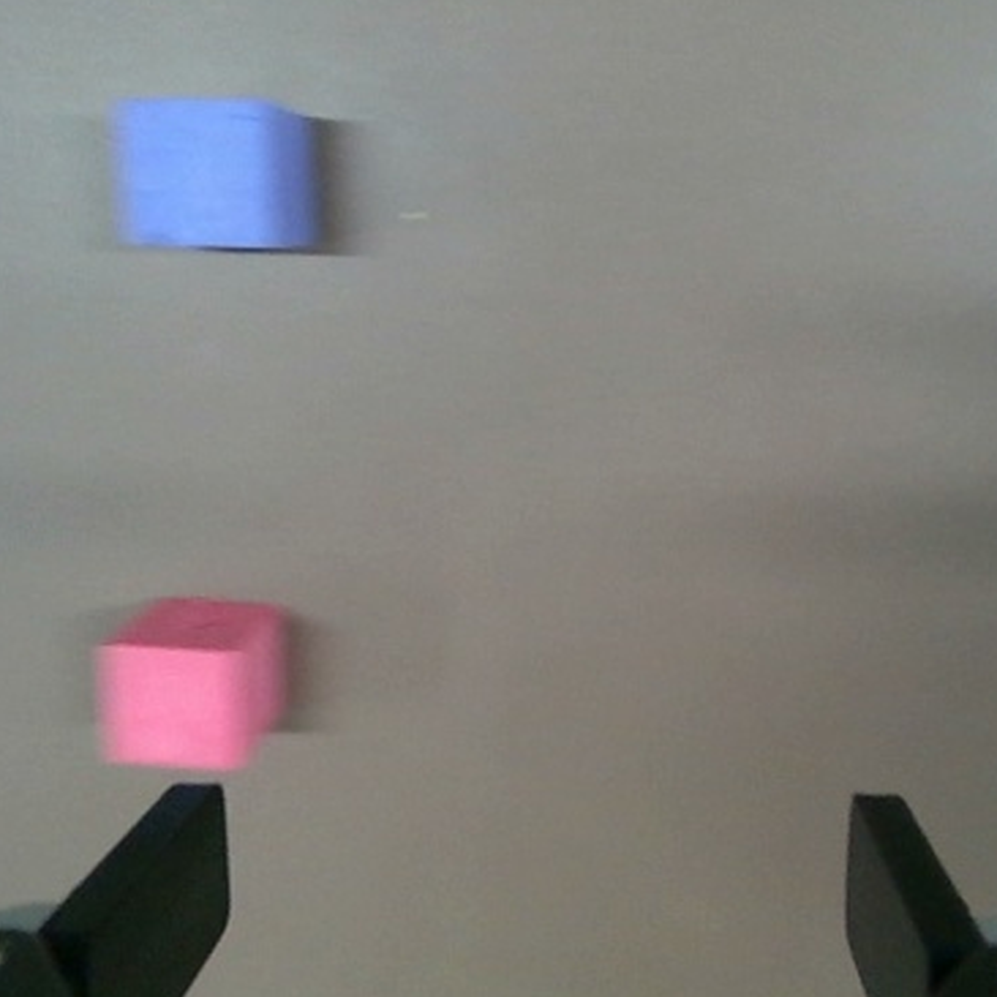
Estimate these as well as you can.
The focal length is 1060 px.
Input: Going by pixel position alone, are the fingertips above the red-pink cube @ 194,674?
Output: no
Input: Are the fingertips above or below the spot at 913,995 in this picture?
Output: above
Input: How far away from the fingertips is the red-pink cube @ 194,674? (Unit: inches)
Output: 14.3 inches
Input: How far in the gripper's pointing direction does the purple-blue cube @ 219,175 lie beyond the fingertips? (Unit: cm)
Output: 27.9 centimeters
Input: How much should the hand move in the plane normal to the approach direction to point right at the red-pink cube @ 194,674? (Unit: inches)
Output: left by 7.0 inches / down by 2.6 inches
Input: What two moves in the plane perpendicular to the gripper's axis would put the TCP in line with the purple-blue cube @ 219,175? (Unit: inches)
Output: left by 5.8 inches / up by 6.0 inches
